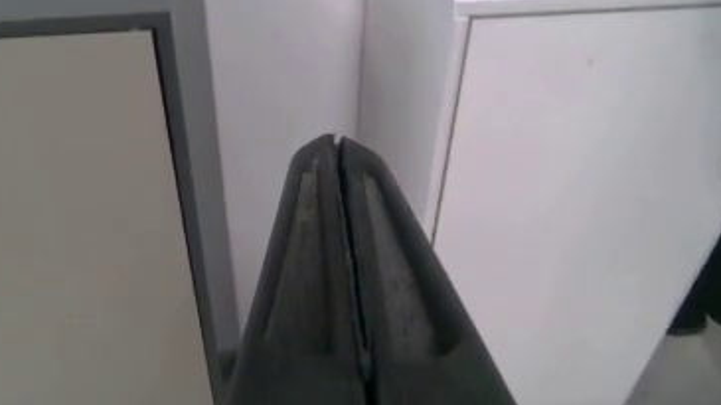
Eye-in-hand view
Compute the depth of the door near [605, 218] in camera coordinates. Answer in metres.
0.510 metres.
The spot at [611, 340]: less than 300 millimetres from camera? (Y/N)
N.
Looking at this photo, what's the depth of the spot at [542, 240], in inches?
20.2 inches.
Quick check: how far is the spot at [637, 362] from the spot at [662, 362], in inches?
11.6 inches.
